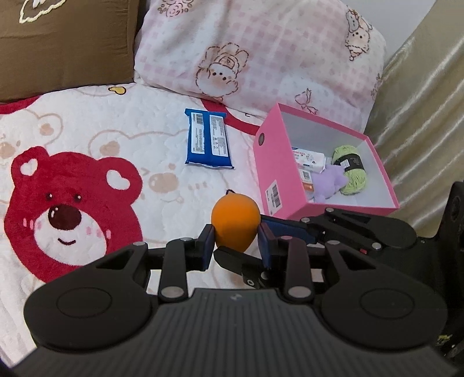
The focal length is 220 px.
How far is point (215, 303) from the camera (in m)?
0.06
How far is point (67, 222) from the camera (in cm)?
22.1
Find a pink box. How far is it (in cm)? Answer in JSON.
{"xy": [271, 162], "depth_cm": 35.6}
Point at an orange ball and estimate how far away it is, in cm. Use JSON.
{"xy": [235, 221], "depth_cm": 14.8}
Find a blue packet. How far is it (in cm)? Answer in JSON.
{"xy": [210, 139], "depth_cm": 37.6}
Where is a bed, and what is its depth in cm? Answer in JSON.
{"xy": [121, 162], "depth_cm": 30.7}
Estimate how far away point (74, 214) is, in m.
0.23
